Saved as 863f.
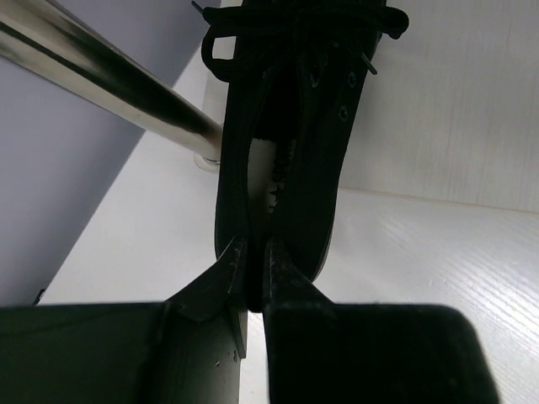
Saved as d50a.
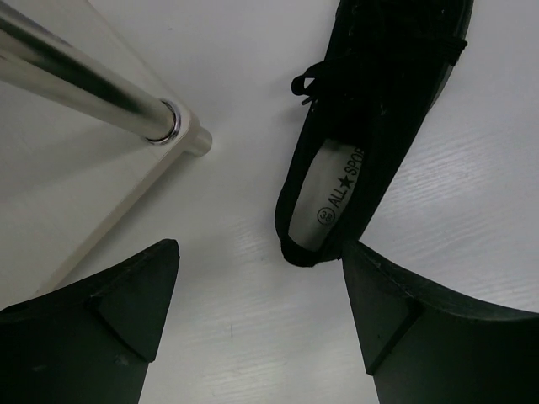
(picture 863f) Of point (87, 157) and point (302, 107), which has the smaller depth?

Point (302, 107).

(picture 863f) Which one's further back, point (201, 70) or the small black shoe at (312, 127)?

Point (201, 70).

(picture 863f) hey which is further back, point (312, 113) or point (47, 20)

Point (312, 113).

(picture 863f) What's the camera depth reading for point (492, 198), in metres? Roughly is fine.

0.19 meters.

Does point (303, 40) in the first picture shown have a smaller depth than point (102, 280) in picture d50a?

No.

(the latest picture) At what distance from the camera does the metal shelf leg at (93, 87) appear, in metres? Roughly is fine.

0.14 meters.

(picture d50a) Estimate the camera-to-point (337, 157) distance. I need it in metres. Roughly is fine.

0.21 meters.

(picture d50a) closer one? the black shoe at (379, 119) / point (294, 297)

The black shoe at (379, 119).

